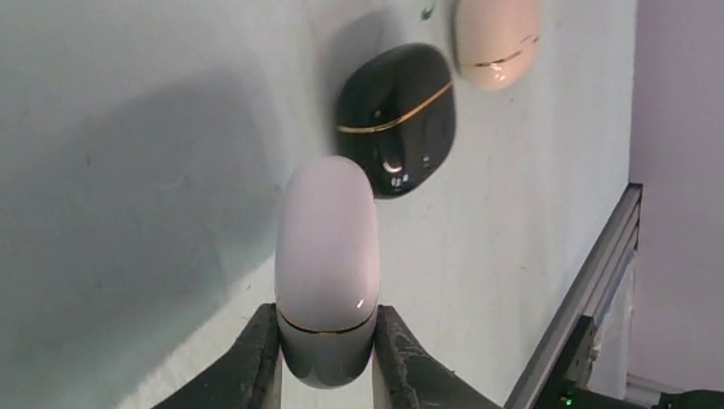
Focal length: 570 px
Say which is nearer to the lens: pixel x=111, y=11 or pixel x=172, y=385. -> The nearer one is pixel x=111, y=11.
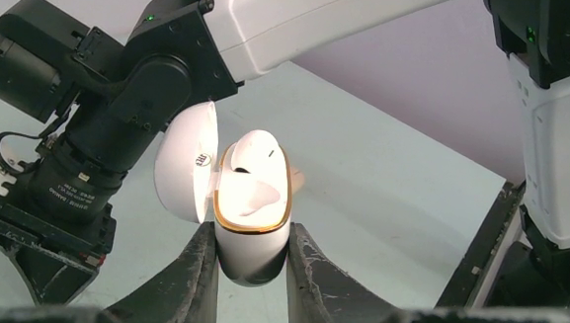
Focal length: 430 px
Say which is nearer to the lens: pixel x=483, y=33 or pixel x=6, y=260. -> The nearer one is pixel x=6, y=260.
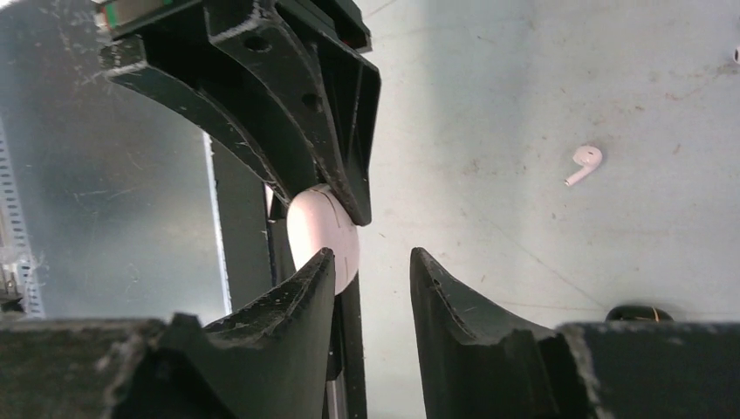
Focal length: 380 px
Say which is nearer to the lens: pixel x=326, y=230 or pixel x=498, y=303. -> The nearer one is pixel x=326, y=230.
